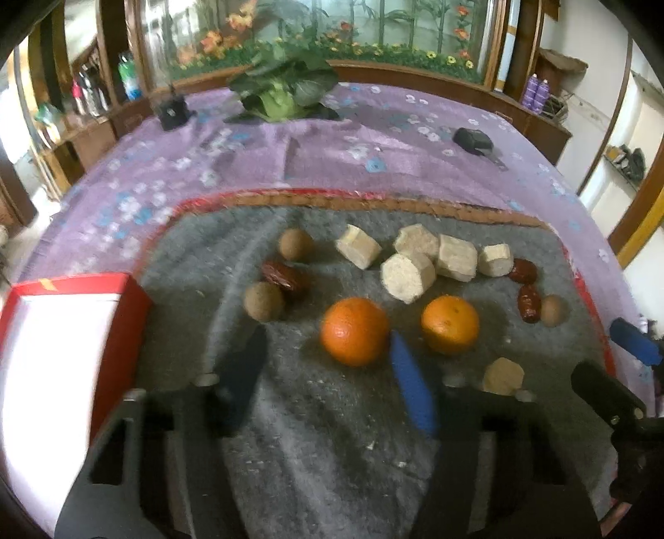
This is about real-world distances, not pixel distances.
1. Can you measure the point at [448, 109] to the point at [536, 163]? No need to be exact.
About 22 centimetres, straight-line.
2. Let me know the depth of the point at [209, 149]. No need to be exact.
Roughly 28 centimetres.
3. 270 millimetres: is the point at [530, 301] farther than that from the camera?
No.
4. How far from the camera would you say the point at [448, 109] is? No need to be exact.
Its depth is about 42 centimetres.
